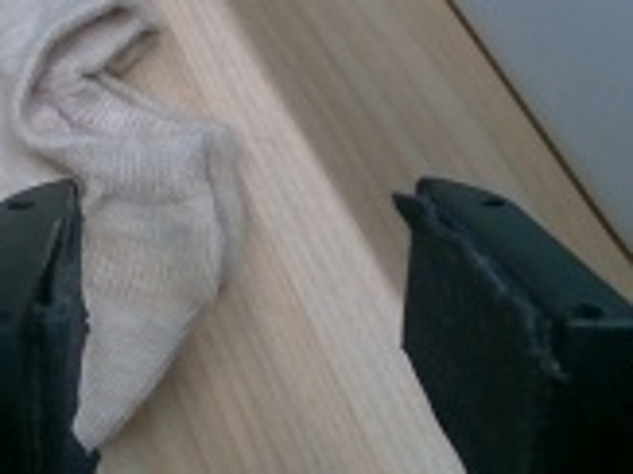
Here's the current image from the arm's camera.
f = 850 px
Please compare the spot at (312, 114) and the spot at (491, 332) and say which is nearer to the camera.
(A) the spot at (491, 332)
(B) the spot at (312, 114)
A
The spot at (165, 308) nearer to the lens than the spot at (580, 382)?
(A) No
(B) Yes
A
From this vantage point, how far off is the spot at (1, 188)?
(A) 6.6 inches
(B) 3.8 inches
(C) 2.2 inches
A
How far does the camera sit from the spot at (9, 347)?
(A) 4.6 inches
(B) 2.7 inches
B
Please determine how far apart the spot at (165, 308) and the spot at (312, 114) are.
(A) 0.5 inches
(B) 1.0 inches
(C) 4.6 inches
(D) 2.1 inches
D
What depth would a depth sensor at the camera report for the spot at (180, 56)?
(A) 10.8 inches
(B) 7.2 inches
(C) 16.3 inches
B
